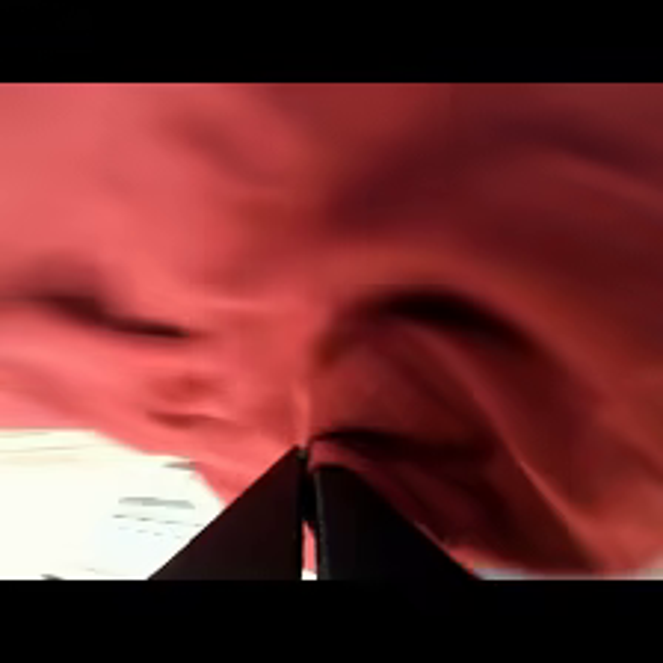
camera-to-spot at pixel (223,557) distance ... 10.8 cm
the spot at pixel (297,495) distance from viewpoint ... 13.4 cm
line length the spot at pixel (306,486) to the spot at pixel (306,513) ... 0.7 cm
